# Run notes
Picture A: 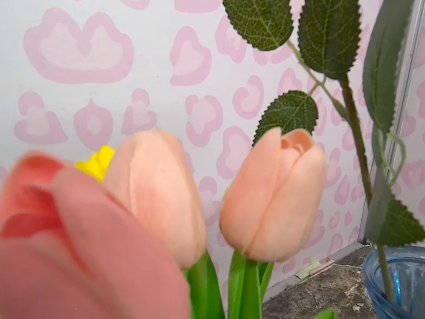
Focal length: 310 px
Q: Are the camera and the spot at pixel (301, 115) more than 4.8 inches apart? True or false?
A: true
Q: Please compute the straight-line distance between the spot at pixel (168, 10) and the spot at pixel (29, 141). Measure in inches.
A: 7.9
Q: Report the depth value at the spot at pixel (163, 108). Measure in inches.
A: 15.1
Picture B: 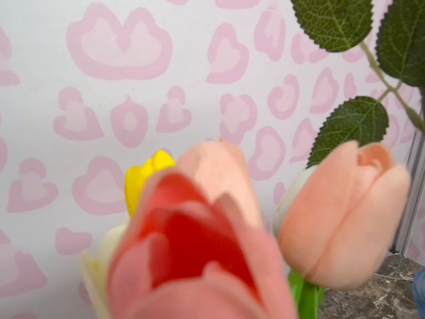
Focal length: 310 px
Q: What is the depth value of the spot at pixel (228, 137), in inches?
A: 16.0
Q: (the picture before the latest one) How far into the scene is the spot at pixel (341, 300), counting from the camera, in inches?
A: 19.9
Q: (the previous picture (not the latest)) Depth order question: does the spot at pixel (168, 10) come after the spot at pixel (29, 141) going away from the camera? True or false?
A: true
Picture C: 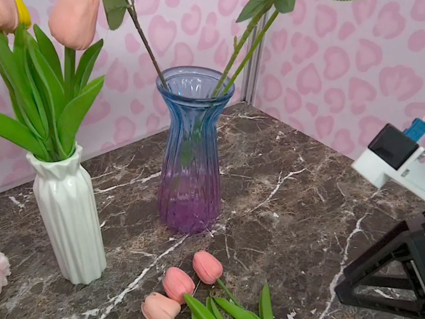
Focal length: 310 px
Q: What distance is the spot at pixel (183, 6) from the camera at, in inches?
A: 27.7
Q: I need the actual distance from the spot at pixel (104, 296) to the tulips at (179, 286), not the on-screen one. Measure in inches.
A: 4.1
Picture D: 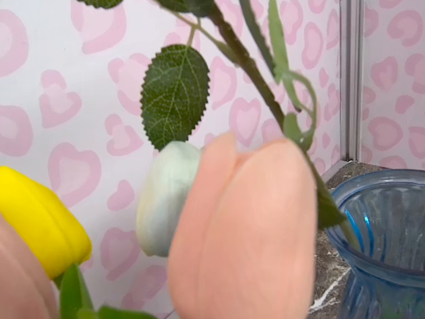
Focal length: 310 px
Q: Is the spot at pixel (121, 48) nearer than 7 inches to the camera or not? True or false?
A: false
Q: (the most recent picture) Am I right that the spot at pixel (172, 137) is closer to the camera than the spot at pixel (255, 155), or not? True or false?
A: false
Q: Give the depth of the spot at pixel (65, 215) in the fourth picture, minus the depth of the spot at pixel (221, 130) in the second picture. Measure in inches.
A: -11.2
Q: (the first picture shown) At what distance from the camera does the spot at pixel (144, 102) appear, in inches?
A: 14.5
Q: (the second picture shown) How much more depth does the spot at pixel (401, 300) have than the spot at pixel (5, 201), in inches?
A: 8.5
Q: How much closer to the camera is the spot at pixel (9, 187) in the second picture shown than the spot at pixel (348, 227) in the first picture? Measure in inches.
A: 15.5
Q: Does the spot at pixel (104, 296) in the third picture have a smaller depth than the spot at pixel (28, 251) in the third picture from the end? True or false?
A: false
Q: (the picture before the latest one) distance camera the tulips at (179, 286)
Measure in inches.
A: 15.0
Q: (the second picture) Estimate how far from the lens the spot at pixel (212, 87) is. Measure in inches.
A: 15.0
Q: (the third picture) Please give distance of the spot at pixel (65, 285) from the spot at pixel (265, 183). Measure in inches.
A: 15.5
